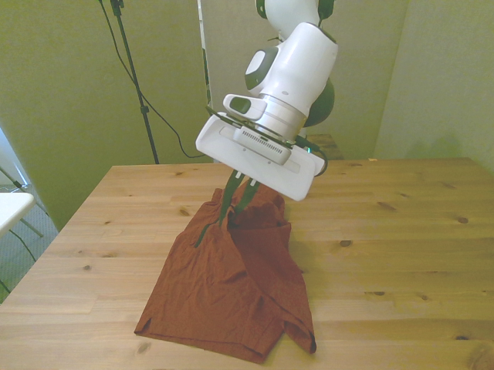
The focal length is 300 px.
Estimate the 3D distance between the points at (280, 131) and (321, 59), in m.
0.121
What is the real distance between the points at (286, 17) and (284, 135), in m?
0.325
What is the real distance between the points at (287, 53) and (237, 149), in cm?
16.5
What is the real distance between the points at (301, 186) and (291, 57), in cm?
19.8
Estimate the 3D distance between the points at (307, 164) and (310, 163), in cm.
0.5
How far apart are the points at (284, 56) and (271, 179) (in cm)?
19.0
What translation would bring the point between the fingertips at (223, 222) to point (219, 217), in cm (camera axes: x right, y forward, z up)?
-0.6, -1.2, 0.9
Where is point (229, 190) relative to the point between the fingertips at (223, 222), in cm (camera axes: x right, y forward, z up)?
1.2, -1.7, 5.5
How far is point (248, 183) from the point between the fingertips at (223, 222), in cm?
8.3
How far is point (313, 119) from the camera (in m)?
0.577
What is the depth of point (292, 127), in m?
0.466
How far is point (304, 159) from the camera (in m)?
0.484
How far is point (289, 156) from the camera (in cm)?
48.6
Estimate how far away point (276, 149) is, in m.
0.486
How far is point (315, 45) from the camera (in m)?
0.445
